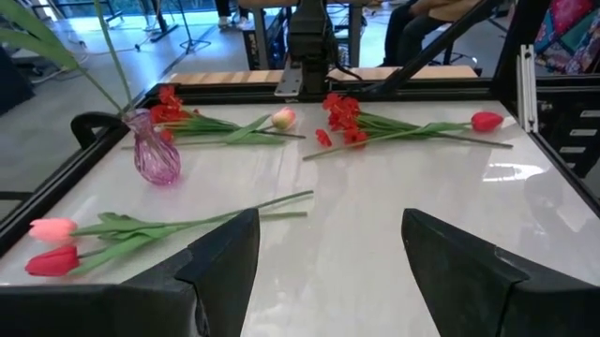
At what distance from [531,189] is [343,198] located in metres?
0.249

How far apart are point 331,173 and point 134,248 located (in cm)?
27.6

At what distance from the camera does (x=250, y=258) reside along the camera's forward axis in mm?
92

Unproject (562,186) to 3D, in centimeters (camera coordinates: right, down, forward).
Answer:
(34.4, 2.1, 39.9)

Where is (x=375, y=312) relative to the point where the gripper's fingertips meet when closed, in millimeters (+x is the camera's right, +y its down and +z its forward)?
(59, 116, 180)

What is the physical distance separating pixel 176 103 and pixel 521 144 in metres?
0.607

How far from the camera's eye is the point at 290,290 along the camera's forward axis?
0.314 metres

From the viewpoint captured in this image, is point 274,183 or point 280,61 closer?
point 274,183

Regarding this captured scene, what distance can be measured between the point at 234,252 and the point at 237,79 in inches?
28.88

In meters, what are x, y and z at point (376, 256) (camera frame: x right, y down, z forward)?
(0.082, 0.095, 0.338)

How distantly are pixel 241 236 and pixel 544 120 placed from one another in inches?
28.42

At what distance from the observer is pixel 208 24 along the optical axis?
409.9 cm

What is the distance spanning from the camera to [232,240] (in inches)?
3.11

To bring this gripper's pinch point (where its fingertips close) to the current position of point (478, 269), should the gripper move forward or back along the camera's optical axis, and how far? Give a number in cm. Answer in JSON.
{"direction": "back", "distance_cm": 4.4}

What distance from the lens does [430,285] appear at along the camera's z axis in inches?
3.41

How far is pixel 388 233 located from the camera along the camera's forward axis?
360 mm

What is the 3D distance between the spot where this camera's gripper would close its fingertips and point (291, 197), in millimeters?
307

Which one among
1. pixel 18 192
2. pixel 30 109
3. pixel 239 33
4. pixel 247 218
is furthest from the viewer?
pixel 239 33

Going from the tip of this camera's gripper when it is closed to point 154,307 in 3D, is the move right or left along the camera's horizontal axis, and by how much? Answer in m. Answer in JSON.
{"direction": "left", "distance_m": 0.033}

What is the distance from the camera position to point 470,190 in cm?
40.5

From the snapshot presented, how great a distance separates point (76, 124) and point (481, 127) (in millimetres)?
726

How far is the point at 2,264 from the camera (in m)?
0.362

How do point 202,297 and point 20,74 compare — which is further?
point 20,74

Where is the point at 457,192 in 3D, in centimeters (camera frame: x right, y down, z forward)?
(20.6, 2.8, 40.4)

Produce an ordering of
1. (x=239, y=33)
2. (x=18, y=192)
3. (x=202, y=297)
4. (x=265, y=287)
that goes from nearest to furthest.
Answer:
(x=202, y=297) < (x=265, y=287) < (x=18, y=192) < (x=239, y=33)

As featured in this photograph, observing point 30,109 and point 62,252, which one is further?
point 30,109

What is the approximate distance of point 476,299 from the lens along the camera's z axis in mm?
67
